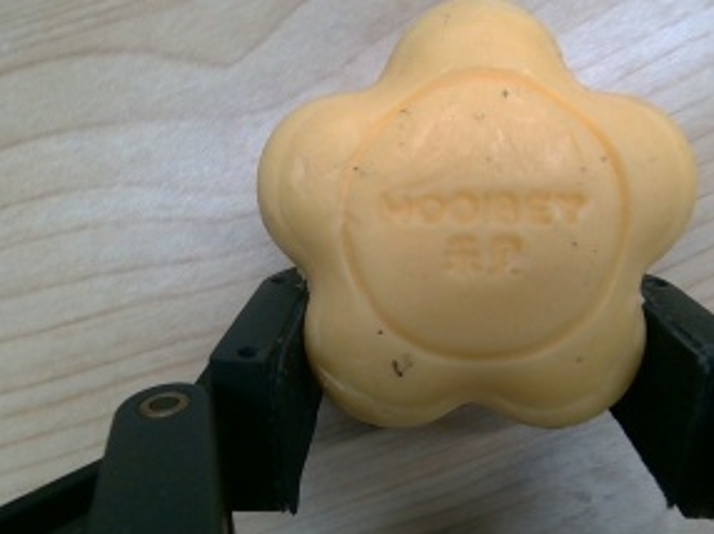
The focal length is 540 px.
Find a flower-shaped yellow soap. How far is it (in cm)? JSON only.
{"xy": [478, 185], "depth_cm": 6.2}
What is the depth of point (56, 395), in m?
0.114
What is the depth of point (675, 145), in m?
0.067
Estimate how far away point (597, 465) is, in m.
0.111
